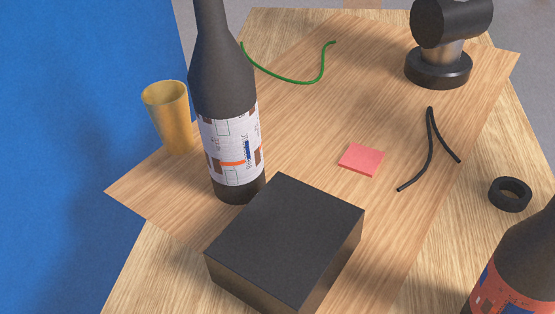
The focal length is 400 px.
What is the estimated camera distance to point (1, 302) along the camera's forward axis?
59.1 centimetres

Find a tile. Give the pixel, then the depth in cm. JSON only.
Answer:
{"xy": [361, 159], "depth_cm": 59.5}

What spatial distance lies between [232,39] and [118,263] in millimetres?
683

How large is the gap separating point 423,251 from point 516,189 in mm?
168

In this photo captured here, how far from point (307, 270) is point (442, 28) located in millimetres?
462

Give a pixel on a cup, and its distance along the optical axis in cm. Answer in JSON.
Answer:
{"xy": [170, 114], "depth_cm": 57.1}

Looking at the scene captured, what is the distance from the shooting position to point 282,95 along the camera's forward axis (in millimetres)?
737

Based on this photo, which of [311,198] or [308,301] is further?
[311,198]

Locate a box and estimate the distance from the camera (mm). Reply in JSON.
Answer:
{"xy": [285, 247], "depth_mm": 425}

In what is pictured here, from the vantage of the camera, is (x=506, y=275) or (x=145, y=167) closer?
(x=506, y=275)

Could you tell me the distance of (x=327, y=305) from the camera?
0.441 m

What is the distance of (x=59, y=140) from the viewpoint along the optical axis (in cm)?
68.8

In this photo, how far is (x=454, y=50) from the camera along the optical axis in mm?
692

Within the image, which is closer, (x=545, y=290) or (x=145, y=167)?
(x=545, y=290)

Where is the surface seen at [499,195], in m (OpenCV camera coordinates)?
(0.287, 0.050, 0.516)

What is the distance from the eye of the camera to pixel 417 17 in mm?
688

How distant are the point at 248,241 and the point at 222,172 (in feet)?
0.367

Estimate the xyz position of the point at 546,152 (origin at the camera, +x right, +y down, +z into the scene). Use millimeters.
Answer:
(1254, -20, 1859)

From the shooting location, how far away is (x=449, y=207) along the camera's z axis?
53.1 cm

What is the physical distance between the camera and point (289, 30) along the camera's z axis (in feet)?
3.044
